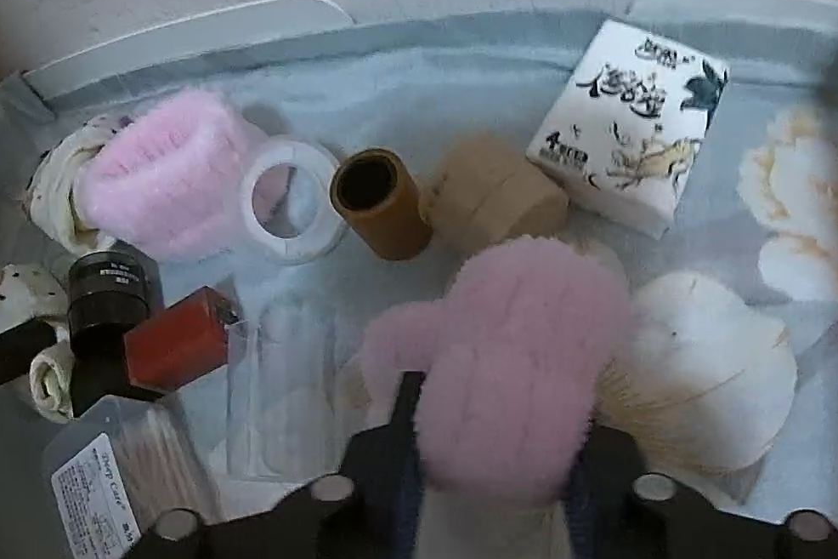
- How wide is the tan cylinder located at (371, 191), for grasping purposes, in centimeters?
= 2.1
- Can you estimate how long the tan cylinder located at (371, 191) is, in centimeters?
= 3.6
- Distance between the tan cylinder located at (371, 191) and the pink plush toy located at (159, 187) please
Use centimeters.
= 7.4
